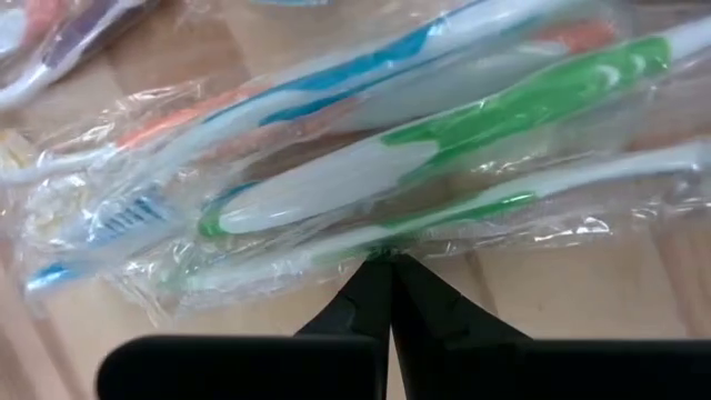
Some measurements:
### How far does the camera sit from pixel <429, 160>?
roughly 94 mm

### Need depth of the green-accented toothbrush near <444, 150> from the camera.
roughly 92 mm

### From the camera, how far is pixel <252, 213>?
roughly 104 mm

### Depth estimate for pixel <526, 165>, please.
roughly 95 mm

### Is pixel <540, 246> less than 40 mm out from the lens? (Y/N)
N

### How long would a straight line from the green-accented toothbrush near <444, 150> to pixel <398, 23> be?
roughly 35 mm

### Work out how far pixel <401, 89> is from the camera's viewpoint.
roughly 94 mm

